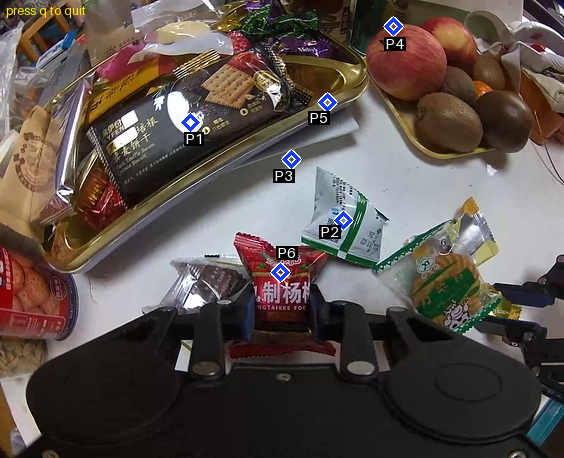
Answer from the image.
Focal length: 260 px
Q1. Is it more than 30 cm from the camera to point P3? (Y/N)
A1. N.

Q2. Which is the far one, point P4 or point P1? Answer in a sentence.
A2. From the camera's viewpoint, the farther of point P4 and point P1 is point P4.

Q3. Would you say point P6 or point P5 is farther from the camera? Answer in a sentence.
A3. As for point P6 and point P5, the farther away is point P5.

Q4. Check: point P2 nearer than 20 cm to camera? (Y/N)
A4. Y.

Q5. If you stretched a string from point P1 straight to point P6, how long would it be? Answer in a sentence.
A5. The direct distance between point P1 and point P6 works out to 10.1 cm.

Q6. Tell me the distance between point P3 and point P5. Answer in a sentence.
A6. Point P3 and point P5 sit about 5.9 cm from each other.

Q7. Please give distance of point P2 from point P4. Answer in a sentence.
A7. The estimated distance from point P4 to point P2 is 19.4 cm.

